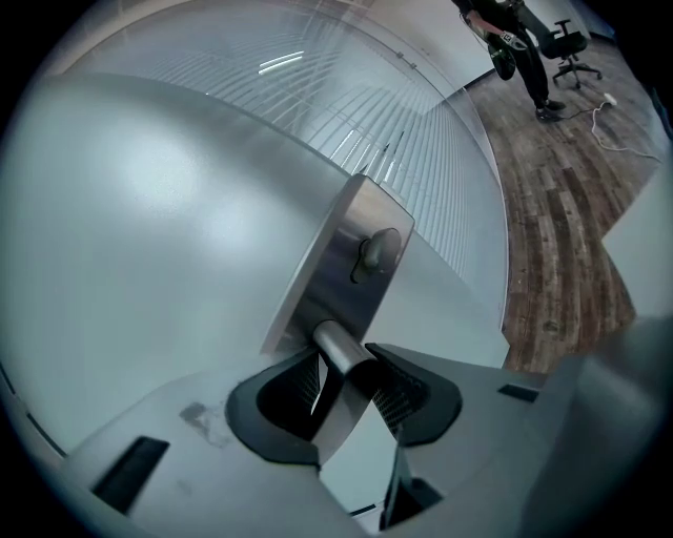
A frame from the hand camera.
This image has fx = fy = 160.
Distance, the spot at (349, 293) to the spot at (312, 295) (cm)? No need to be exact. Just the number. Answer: 3
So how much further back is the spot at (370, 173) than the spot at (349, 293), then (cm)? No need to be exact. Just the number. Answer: 16
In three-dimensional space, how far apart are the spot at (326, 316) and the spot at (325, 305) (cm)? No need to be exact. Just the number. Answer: 1
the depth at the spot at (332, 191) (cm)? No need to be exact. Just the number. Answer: 24
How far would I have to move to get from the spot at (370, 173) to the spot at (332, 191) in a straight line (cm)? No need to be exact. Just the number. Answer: 10
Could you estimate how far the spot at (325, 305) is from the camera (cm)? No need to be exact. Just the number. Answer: 11
